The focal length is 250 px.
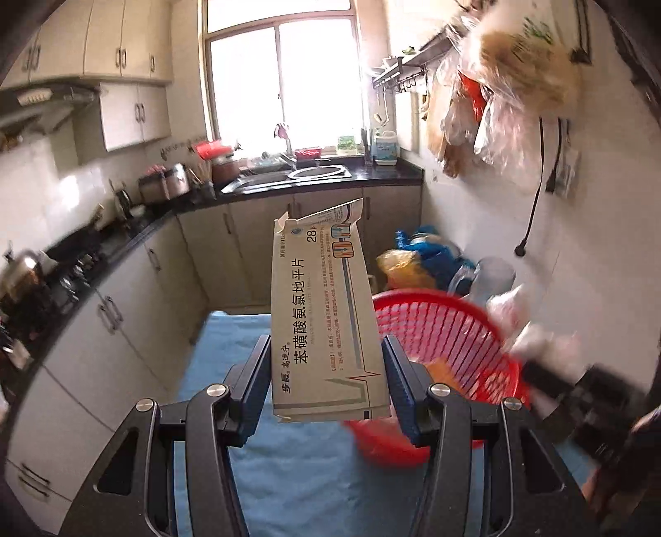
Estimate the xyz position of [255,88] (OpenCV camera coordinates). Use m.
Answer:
(-0.529, -1.344, 1.401)

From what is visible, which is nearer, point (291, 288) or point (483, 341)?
point (291, 288)

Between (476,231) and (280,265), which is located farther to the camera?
(476,231)

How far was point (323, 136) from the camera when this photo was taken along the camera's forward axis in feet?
5.34

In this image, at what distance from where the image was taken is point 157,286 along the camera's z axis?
1074 mm

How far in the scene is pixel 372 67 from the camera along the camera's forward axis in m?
1.14

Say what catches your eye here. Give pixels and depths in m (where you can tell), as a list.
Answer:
- window (285,83)
- blue bench (298,475): 0.265 m
- red basket (446,331): 0.297 m
- sink counter (289,178): 1.385 m

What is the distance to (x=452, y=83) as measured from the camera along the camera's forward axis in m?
0.55

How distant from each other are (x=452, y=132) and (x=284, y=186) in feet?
2.85

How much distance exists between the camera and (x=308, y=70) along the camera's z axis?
53.04 inches

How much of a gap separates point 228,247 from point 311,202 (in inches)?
22.20

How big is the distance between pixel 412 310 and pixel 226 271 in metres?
1.42

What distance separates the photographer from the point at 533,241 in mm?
504

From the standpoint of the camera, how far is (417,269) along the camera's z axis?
82.5 centimetres

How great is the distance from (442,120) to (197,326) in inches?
66.74

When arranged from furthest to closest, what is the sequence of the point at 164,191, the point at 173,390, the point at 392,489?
the point at 164,191, the point at 173,390, the point at 392,489

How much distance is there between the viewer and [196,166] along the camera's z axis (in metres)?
1.41

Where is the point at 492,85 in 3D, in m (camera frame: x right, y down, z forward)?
(0.336, -0.391, 0.328)
